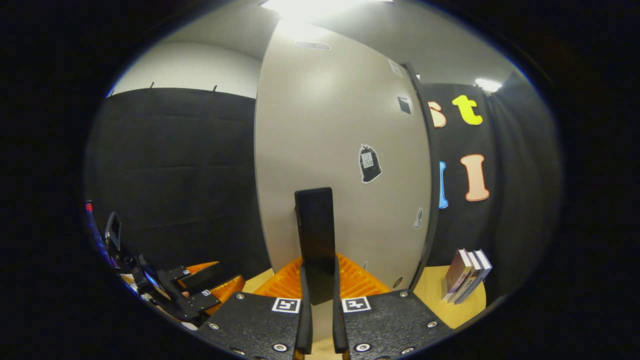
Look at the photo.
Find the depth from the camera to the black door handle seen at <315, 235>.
approx. 10.6 cm

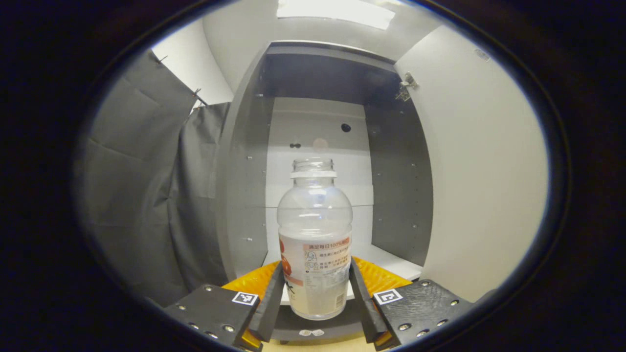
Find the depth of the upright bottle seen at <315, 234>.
approx. 10.0 cm

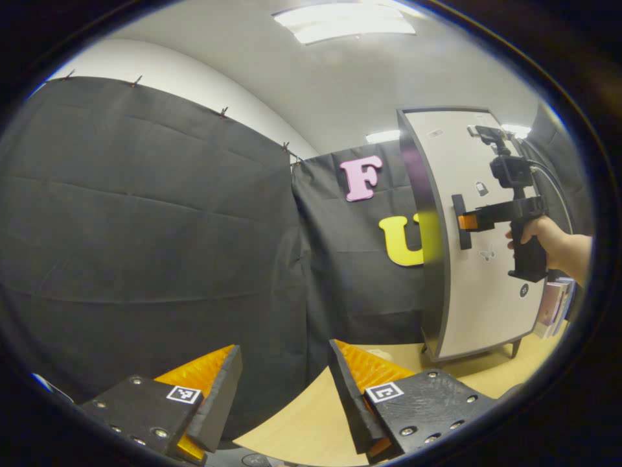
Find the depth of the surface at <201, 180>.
approx. 82.6 cm

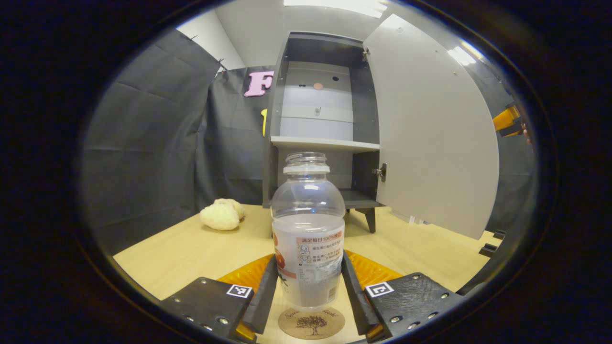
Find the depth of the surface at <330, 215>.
approx. 10.9 cm

